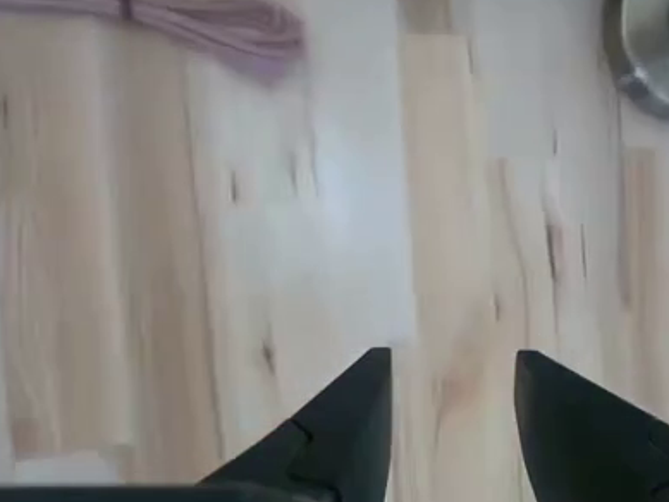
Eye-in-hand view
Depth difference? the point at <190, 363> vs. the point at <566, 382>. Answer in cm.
~16.5 cm
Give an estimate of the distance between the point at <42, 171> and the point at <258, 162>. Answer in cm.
~8.4 cm
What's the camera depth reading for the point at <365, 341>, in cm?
~26.6 cm
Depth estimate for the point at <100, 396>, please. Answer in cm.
~24.1 cm
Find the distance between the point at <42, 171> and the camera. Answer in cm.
~23.9 cm
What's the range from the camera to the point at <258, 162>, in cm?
~25.7 cm
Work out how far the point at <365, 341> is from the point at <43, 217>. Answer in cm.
~14.4 cm
